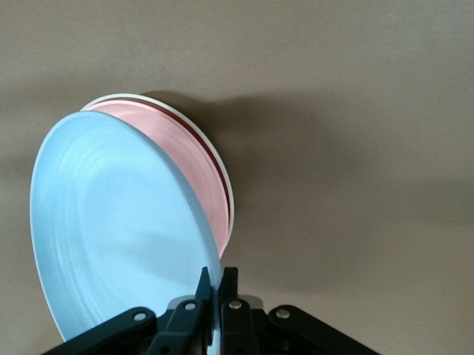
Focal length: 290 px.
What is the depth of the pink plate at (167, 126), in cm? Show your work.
Actual size ≈ 15.6 cm
Opposite edges: (117, 94), (232, 217)
Size in the image = √((232 − 117)² + (217 − 94)²) = 168 px
Depth = focal length × actual size ÷ size in the image = 290 × 15.6 ÷ 168 = 26.9 cm
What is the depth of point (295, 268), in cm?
29.7
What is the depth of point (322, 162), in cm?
25.1
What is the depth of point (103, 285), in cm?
23.1
